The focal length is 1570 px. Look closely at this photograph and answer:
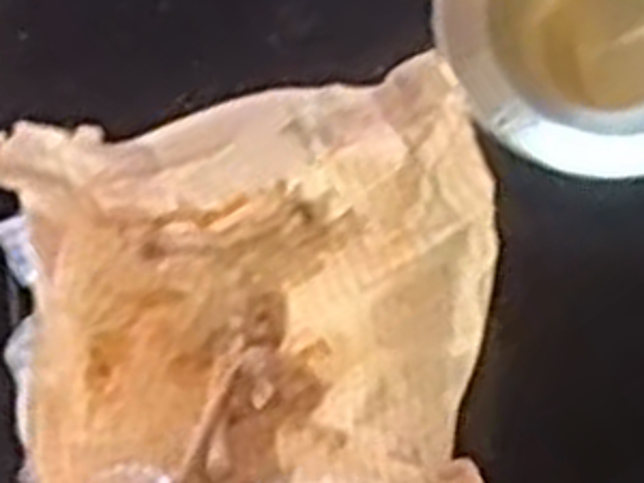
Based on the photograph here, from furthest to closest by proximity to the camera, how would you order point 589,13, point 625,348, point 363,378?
point 625,348
point 589,13
point 363,378

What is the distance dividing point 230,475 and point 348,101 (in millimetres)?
134

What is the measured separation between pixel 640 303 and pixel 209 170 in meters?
0.544

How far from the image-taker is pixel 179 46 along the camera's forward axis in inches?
27.55

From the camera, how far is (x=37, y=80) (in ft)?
2.260

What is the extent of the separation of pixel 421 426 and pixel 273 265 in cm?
8.2

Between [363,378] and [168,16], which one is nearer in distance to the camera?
[363,378]

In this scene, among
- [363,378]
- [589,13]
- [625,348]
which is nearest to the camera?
[363,378]

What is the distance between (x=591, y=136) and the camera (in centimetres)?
59.7

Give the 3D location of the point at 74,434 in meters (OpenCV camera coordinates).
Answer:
(-0.084, 0.066, 0.543)

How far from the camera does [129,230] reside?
0.574 meters

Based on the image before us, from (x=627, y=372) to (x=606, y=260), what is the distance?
0.083 meters

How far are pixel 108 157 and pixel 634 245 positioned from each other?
21.13 inches

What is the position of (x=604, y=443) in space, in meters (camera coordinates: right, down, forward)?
(0.196, 0.140, 1.080)

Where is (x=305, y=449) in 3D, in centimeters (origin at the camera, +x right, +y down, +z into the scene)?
(-0.5, 7.1, 53.8)

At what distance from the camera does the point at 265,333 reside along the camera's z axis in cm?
54.4

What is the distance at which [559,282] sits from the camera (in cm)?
106.1

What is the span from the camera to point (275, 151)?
1.835 ft

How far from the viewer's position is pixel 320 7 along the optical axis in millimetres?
701

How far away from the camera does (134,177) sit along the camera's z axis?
57.5 cm

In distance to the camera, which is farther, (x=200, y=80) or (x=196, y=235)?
(x=200, y=80)

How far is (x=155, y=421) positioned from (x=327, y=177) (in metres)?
0.104

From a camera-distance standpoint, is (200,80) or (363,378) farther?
(200,80)
